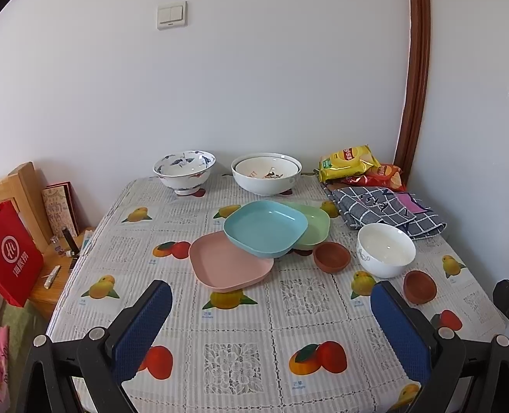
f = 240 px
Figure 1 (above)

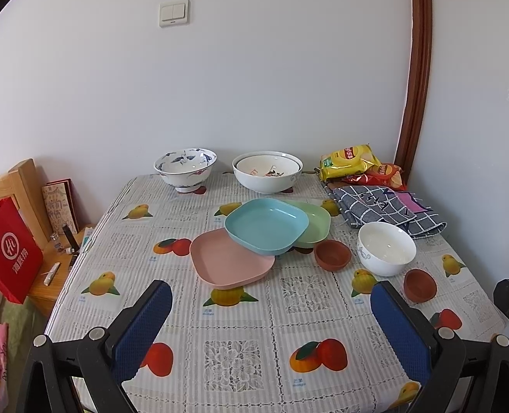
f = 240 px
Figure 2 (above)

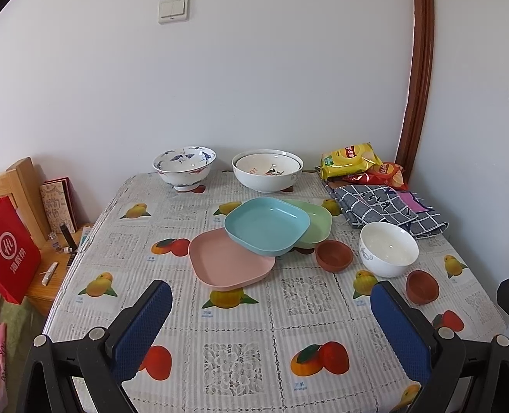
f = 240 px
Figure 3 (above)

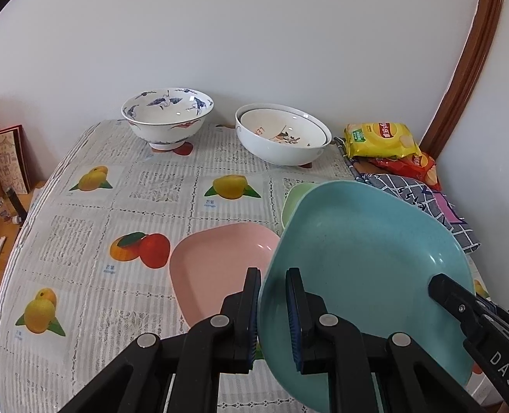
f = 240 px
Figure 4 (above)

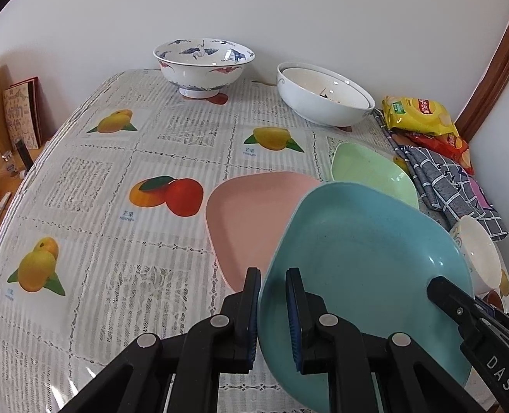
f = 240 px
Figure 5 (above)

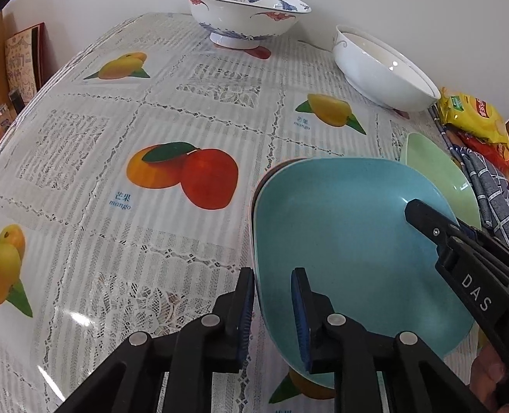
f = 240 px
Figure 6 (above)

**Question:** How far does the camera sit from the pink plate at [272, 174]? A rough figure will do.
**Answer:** approx. 14 cm

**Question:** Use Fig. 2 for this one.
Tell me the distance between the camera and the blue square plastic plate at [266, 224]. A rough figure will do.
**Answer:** approx. 47 cm

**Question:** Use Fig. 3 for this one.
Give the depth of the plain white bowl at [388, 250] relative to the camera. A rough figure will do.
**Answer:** approx. 41 cm

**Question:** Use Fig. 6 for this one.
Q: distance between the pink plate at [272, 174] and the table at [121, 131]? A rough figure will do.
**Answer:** approx. 13 cm

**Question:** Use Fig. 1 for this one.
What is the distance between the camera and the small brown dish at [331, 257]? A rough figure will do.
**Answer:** approx. 43 cm

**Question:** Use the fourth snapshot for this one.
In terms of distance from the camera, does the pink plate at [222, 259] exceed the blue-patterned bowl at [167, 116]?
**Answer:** nope

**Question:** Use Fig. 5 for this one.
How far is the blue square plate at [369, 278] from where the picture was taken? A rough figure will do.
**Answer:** approx. 14 cm

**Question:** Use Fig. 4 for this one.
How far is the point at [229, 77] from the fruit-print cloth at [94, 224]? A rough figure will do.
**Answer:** approx. 41 cm

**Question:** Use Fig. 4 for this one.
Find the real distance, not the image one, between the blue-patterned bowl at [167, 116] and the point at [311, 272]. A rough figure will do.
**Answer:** approx. 47 cm

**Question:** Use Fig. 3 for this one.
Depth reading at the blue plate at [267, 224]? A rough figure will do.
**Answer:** approx. 46 cm

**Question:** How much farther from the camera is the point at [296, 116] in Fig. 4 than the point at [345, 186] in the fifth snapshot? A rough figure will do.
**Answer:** 36 cm

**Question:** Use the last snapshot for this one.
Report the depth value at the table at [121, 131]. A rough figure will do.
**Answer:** approx. 17 cm

